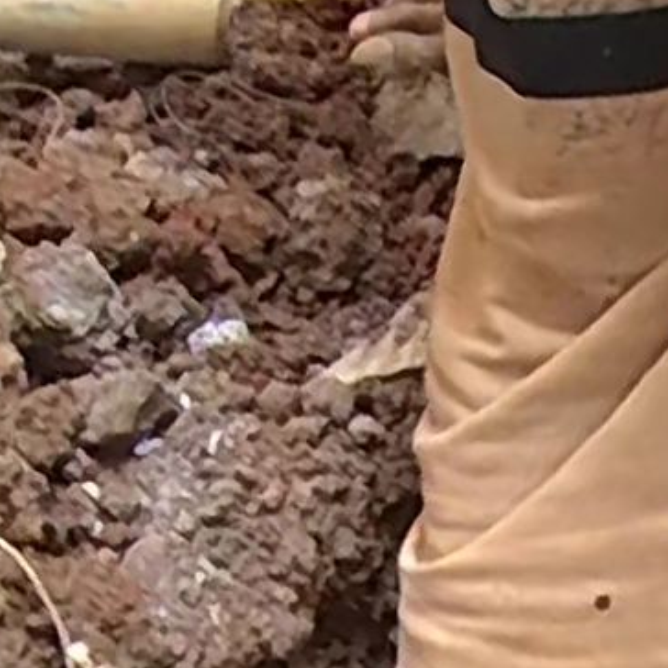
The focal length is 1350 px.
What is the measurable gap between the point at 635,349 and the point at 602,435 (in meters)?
0.021

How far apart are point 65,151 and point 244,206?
10.1 centimetres

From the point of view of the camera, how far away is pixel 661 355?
0.305 m

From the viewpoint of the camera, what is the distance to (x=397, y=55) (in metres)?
0.555

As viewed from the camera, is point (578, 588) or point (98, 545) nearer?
point (578, 588)

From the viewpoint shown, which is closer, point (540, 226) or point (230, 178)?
point (540, 226)

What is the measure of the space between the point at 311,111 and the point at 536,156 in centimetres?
21.4

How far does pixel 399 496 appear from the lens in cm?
39.6

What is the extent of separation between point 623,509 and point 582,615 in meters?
0.025

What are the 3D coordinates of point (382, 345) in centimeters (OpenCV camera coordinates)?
(1.5, 0.4, 42.8)

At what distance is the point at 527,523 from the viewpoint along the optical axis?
30.1 centimetres

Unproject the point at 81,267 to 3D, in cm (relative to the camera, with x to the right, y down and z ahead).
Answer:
(-7.6, -2.0, 40.1)

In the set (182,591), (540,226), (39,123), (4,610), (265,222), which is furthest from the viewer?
(39,123)

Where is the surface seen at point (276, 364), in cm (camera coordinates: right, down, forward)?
(-1.8, 0.9, 41.6)

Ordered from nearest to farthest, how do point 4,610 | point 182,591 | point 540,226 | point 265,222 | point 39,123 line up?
point 540,226
point 4,610
point 182,591
point 265,222
point 39,123

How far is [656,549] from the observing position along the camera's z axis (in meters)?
0.302

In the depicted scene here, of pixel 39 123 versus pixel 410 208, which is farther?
pixel 39 123

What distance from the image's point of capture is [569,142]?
28.9 cm

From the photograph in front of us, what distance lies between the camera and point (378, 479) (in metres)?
0.390

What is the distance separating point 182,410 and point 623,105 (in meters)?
0.169

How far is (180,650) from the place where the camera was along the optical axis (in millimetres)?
364

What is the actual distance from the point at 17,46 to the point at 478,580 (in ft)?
1.265

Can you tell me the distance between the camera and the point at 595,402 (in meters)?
0.308
